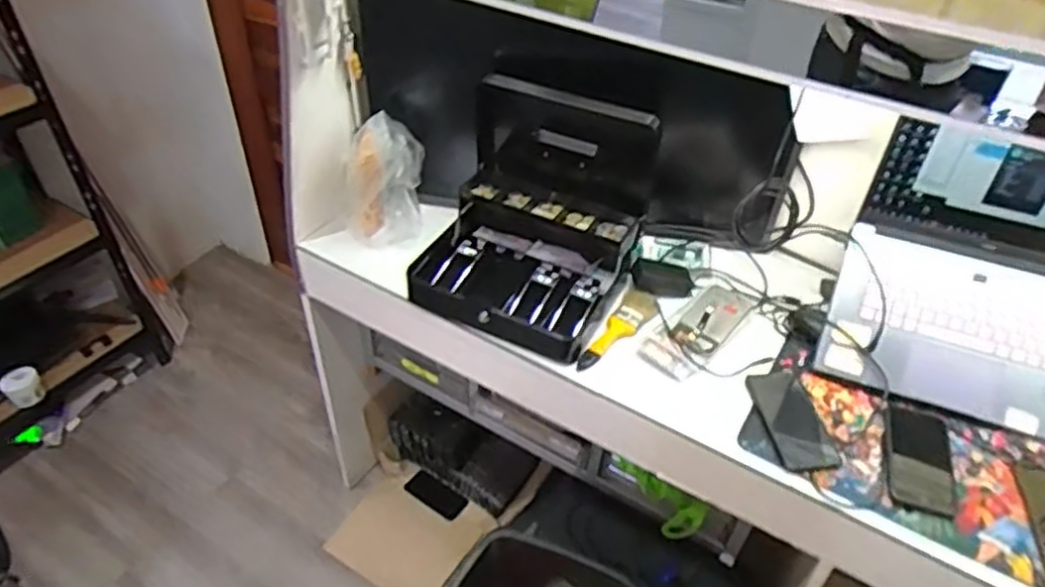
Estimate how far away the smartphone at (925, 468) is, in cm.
94.3
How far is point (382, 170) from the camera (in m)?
1.137
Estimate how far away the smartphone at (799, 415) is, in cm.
99.2
